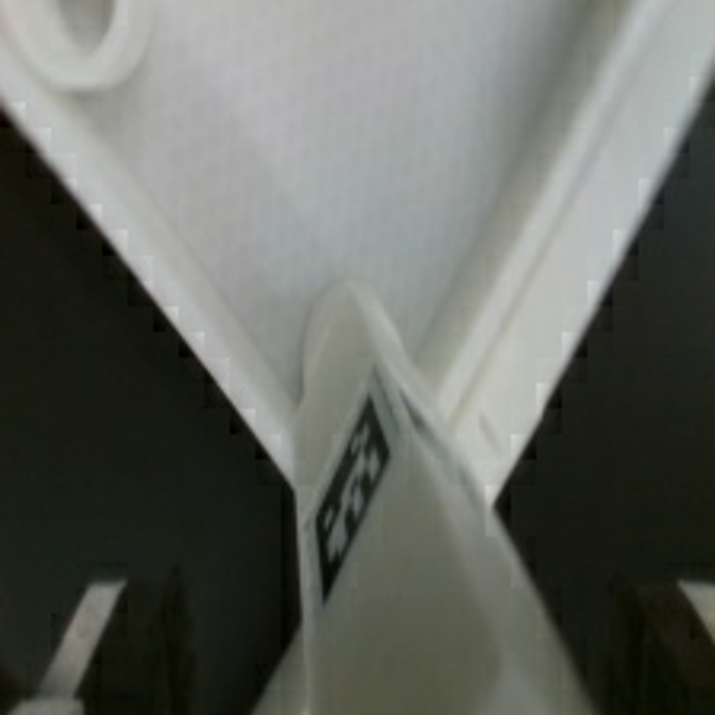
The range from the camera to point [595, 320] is 20 centimetres.
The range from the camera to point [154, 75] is 16 centimetres.
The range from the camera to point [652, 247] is 20 centimetres.
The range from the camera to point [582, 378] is 20 centimetres.
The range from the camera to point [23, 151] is 16 centimetres.
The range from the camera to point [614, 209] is 16 centimetres.
